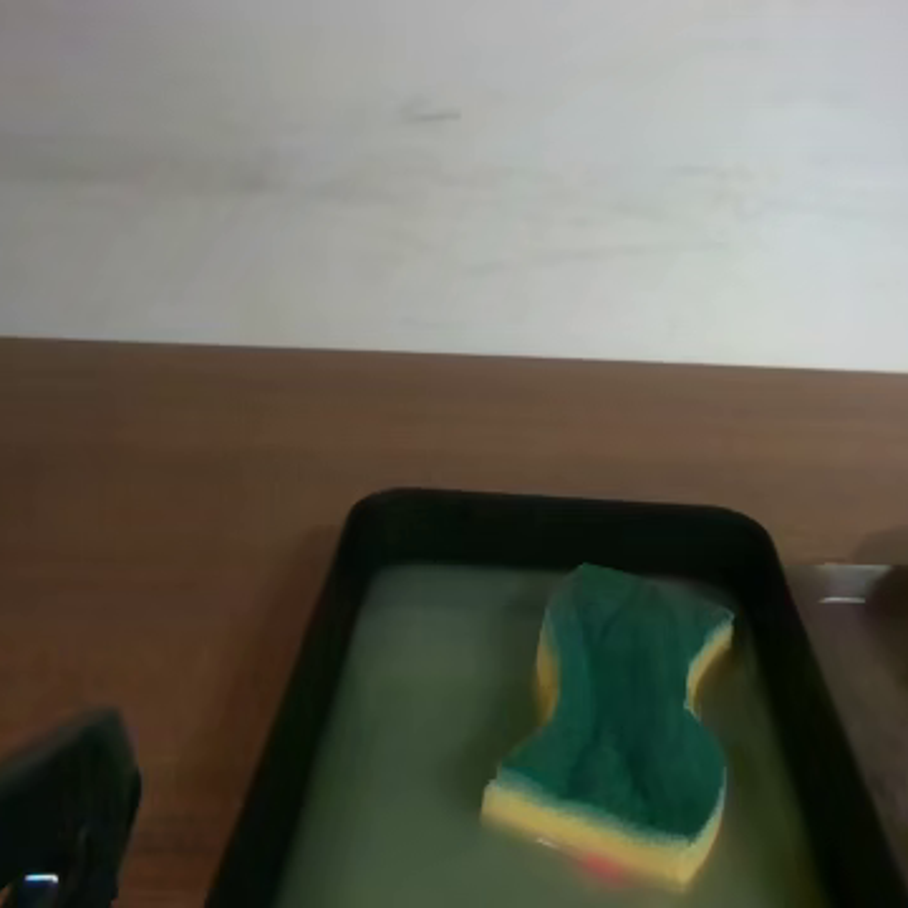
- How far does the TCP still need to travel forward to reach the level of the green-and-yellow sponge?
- 11.7 centimetres
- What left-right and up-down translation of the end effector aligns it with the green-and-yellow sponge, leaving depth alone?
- right: 2.0 centimetres; down: 13.7 centimetres
